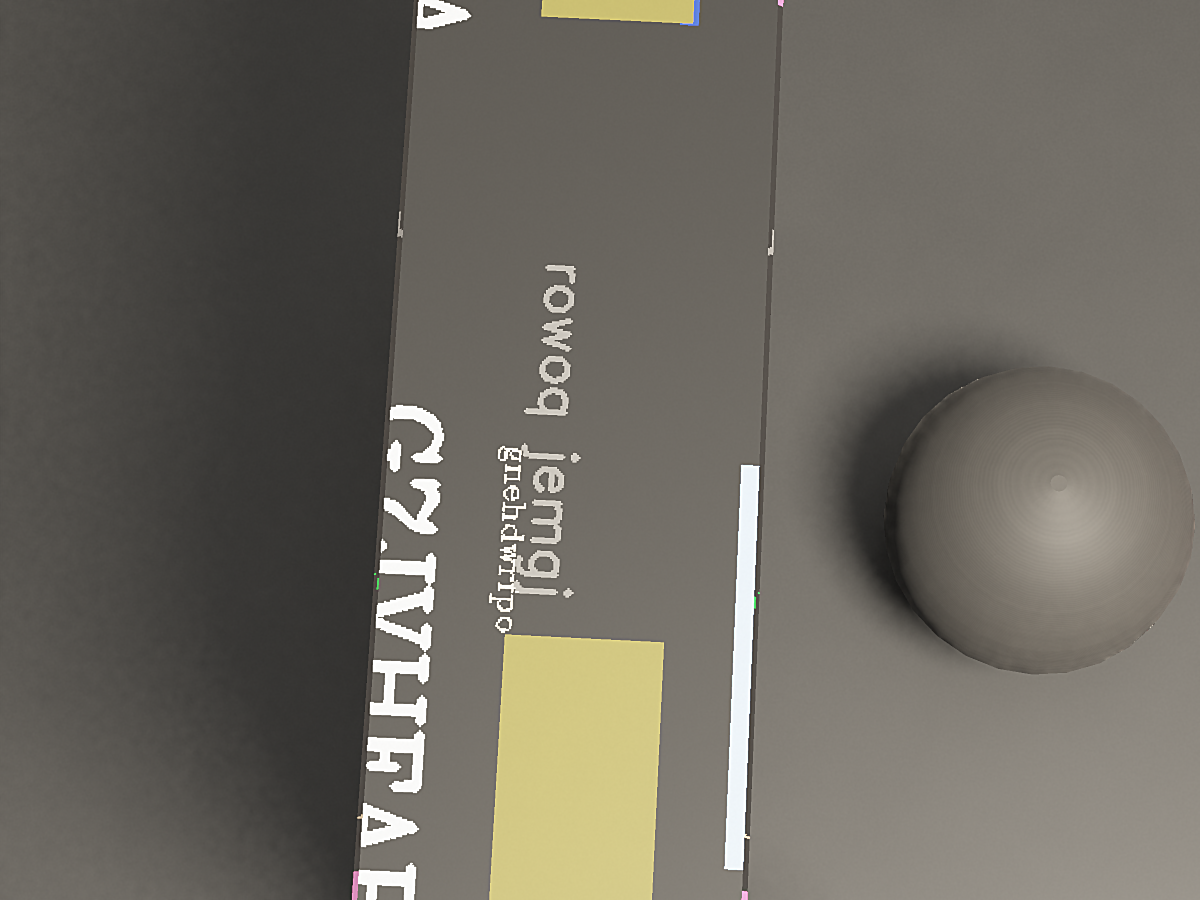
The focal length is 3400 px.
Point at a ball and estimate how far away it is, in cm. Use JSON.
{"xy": [1039, 520], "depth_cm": 70.2}
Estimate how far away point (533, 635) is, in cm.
47.6
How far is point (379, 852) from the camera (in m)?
0.468
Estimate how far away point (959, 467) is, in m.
0.711
